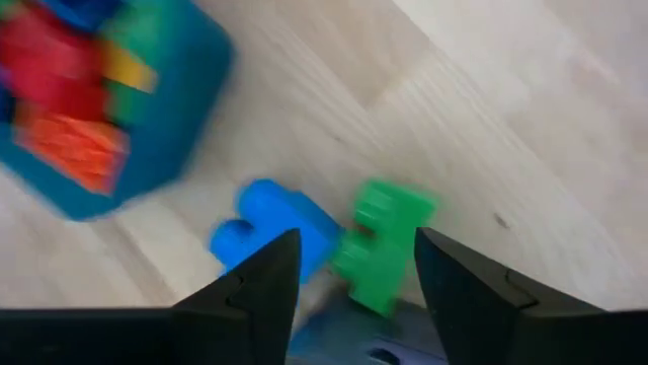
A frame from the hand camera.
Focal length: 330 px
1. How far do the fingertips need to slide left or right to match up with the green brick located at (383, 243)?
1.9cm to the right
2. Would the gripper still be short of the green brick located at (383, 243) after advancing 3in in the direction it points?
No
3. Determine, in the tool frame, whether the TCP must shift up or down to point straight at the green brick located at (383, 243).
Down
